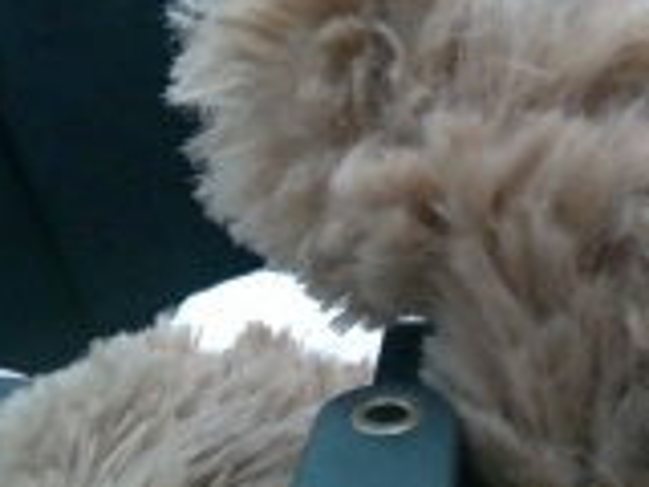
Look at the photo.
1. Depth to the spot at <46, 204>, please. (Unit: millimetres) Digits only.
1163
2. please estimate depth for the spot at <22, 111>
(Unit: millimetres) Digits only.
1133
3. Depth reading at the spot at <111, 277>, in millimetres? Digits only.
1207
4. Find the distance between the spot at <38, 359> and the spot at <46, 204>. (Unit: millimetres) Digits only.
194
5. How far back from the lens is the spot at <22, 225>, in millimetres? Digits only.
1157
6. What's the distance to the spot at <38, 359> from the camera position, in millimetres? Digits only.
1191
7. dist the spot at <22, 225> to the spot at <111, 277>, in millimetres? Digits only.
124
